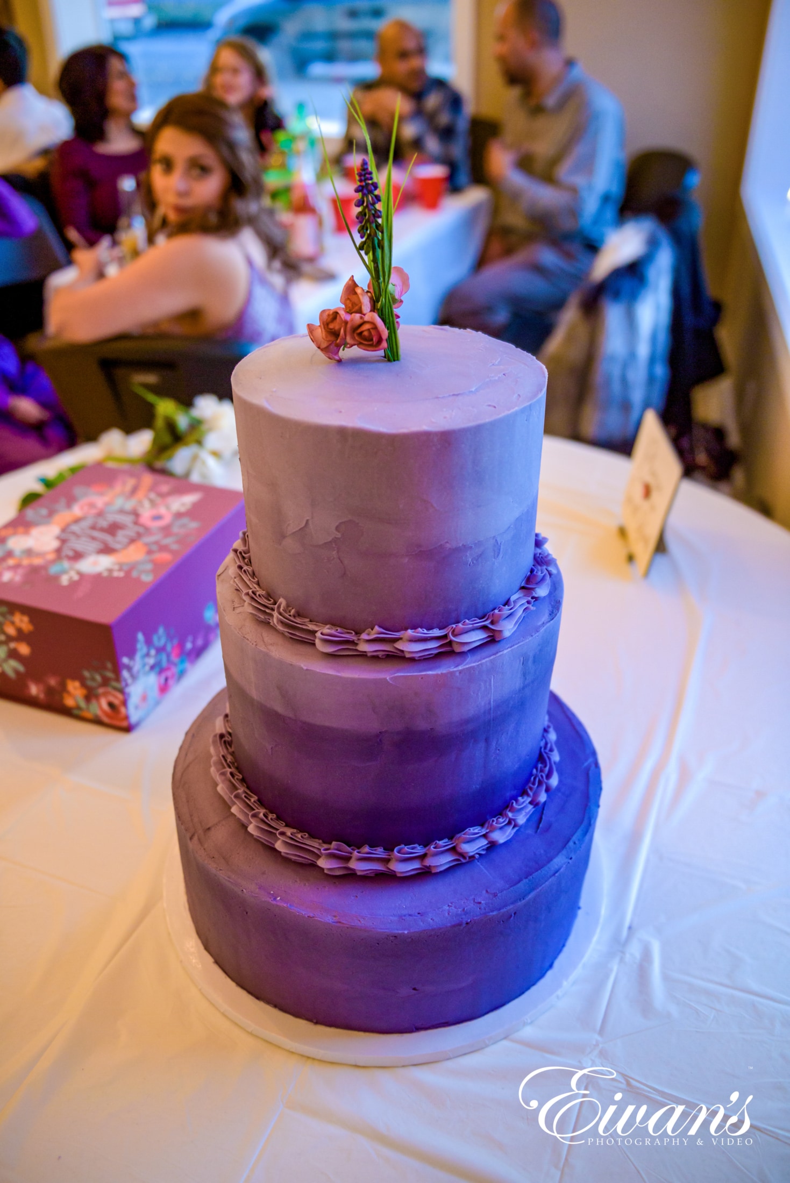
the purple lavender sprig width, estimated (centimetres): 1.2
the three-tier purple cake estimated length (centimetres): 41.1
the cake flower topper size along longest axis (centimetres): 13.7
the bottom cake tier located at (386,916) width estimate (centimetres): 23.8
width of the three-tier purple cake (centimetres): 21.3
